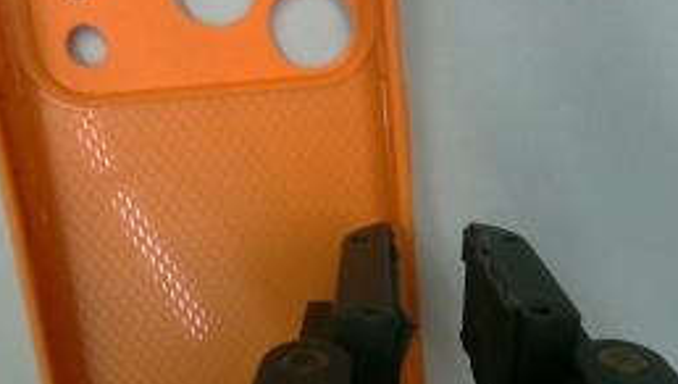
Point to the case, then give the depth in centimetres. It may not be in the frame, in which case answer not visible. <206, 185>, 11.9 cm
Along the viewing direction, how far away is the point at <400, 206>? The depth is 11.7 cm.
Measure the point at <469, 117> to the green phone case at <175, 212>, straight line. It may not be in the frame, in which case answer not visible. not visible
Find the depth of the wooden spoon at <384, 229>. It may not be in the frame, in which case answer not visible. not visible
